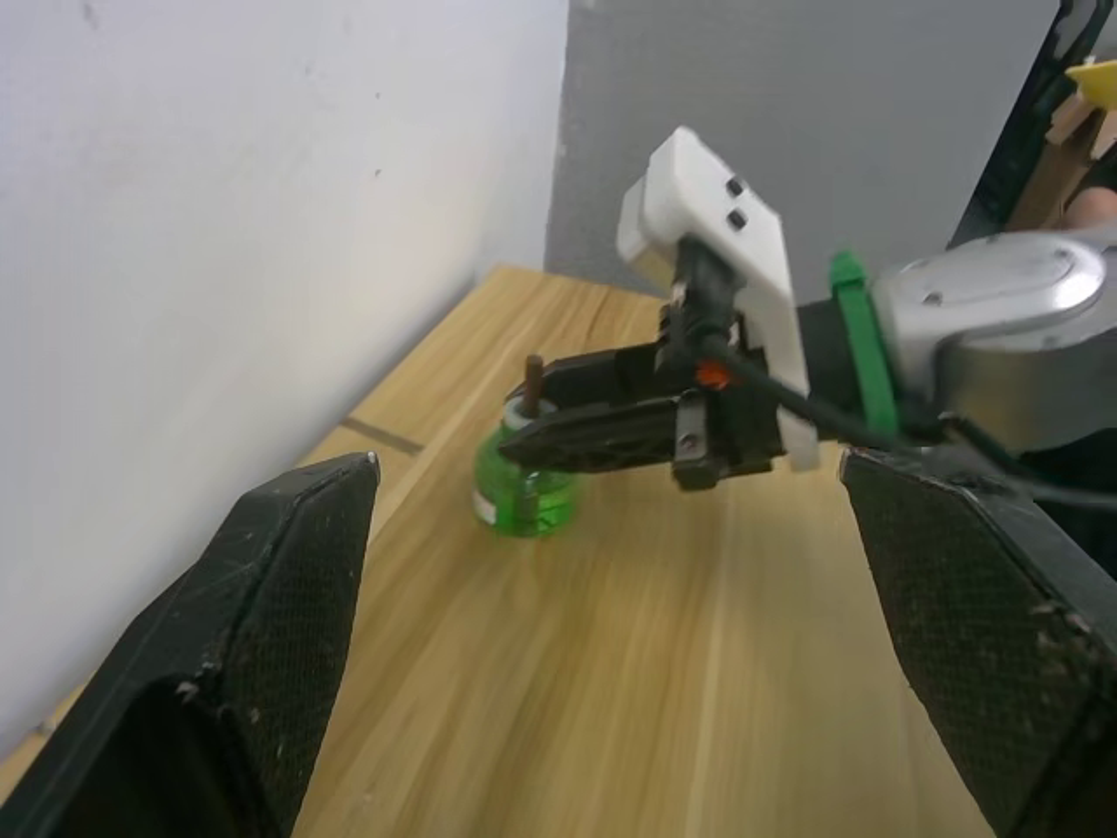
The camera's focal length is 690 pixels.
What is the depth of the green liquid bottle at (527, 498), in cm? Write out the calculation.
True size ~ 4.7 cm
Endpoints: (487, 440), (551, 532)
Size in the image = sqrt((551 - 487)**2 + (532 - 440)**2) = 112 px
Depth = focal length * true size / size in the image = 690 * 4.7 / 112 = 29.0 cm
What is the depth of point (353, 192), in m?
0.333
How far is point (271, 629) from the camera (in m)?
0.066
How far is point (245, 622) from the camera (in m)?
0.062
